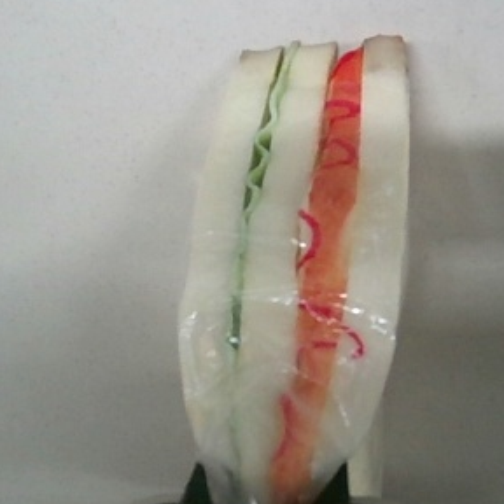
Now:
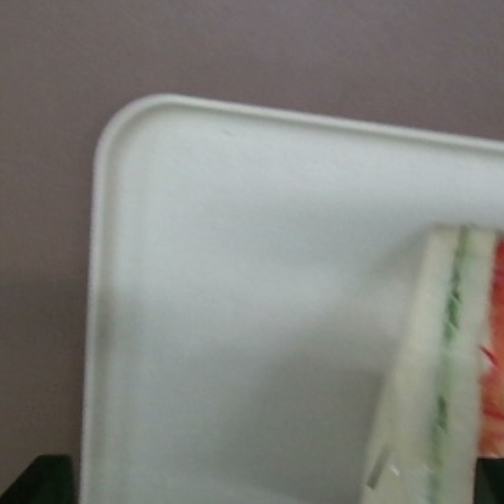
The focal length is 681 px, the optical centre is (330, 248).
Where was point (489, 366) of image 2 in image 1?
[311, 238]
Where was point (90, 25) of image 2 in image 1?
out of view
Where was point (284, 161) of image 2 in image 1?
[6, 2]
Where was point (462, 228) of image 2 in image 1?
[280, 51]
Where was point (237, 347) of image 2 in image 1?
[17, 290]
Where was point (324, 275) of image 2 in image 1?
[106, 163]
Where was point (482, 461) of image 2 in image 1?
on the gripper
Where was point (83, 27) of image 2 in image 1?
out of view
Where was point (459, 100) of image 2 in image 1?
out of view
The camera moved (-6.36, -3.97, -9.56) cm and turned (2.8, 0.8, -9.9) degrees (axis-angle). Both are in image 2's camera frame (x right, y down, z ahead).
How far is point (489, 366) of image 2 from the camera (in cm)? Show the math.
Same point in image 1: (311, 238)
Lens distortion: small
Without the rotation = (311, 238) rotated by (-2.8, -0.8, 9.9) degrees = (301, 267)
Parallax in x = 301 - 489 = -188 px
Pixels from centre = 301 - 330 = -29 px
Depth = (focal length * move right - pixels from centre * move ahead) / parallax = (681 * (-6.36) - (-29) * (-9.56)) / (-188) = (-4331.16 - 277.24) / (-188) = -4608.4 / (-188) = 24.5 cm
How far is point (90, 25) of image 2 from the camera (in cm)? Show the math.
Same point in image 1: out of view, so can't triangulate
Depth by eye ≈ 29.2 cm
